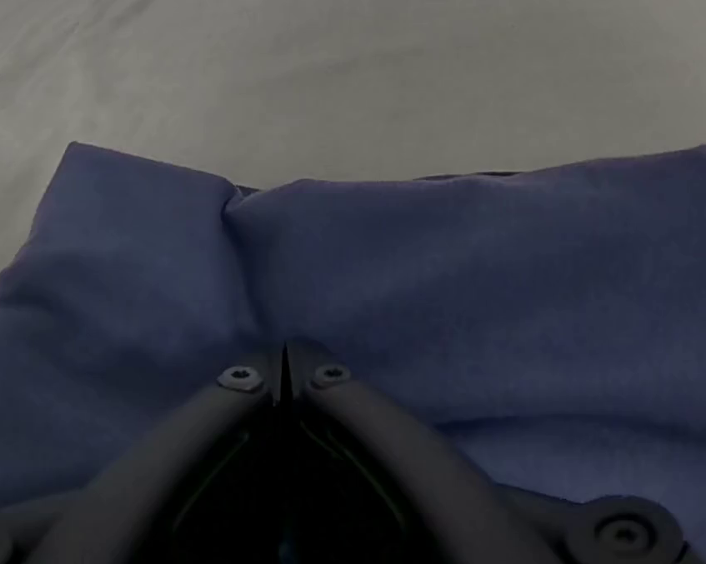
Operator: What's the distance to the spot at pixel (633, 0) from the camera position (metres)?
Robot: 0.223 metres
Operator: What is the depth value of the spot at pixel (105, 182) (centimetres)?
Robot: 14.0 centimetres
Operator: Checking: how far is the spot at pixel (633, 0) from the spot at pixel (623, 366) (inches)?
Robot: 9.4 inches
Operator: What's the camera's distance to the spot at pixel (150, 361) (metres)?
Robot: 0.125 metres
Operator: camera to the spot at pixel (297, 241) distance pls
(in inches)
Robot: 5.2 inches
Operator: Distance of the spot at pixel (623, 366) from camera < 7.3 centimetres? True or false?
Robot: false
